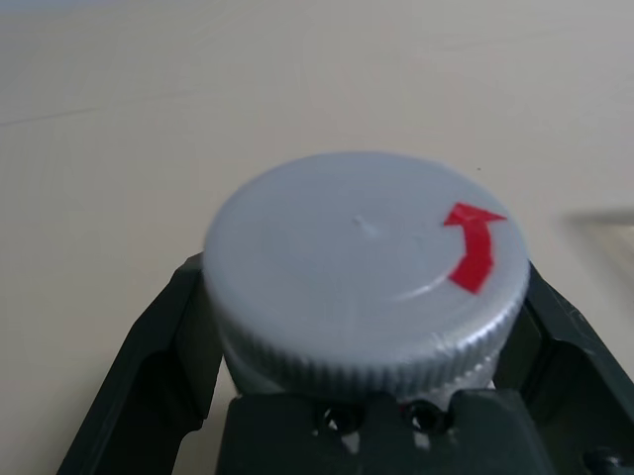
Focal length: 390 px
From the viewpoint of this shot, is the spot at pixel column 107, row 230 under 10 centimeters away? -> no
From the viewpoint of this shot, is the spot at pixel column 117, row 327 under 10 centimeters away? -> no
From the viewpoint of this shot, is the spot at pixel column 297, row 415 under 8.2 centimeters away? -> yes
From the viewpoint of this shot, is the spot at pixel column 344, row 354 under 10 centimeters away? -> yes
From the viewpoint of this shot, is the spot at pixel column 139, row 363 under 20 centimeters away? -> yes
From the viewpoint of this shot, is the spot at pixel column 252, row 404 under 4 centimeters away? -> no
